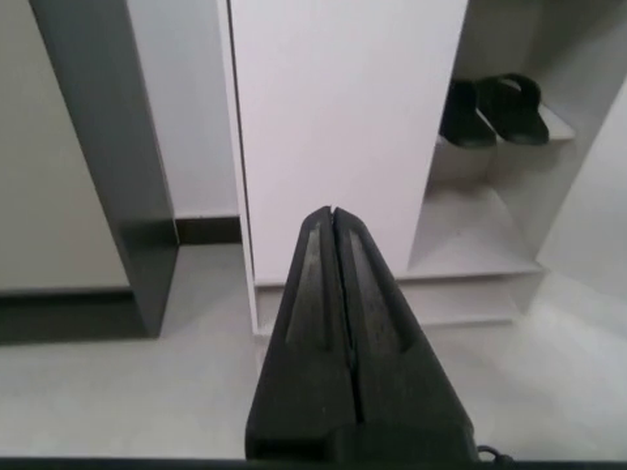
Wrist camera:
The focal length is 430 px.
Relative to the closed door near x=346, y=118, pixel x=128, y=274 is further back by one hundred sixteen millimetres.
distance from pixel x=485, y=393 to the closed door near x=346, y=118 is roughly four hundred fifty-four millimetres
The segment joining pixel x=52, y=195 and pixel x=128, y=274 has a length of one hundred forty-five millimetres.
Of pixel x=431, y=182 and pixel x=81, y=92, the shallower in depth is pixel x=81, y=92.
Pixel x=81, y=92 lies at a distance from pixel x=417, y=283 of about five hundred fifty-eight millimetres.
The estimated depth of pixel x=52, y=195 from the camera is four hundred eighty-five millimetres.
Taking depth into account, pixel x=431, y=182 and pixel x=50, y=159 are five hundred ninety-five millimetres apart.
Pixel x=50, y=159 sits four hundred fifty-eight millimetres from the camera.
